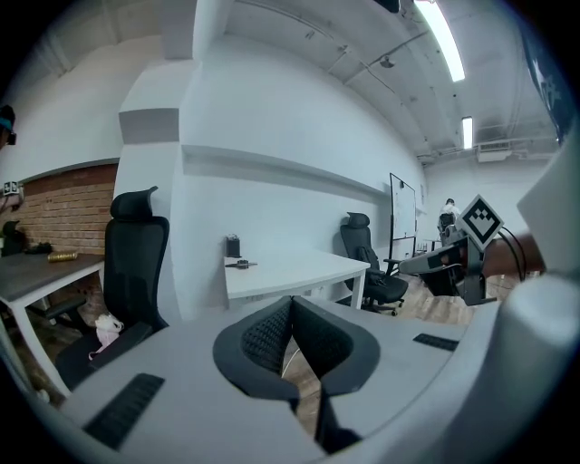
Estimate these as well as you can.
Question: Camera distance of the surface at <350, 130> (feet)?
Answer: 4.8 ft

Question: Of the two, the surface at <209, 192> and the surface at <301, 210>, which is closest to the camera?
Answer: The surface at <209, 192>

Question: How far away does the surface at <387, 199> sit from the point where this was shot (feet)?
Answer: 7.4 ft

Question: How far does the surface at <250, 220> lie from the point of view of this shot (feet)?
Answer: 3.7 ft

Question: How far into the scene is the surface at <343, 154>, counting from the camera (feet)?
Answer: 4.6 ft

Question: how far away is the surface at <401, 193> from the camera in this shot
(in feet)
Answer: 6.1 ft

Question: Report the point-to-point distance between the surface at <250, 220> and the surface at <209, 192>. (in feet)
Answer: 1.3 ft

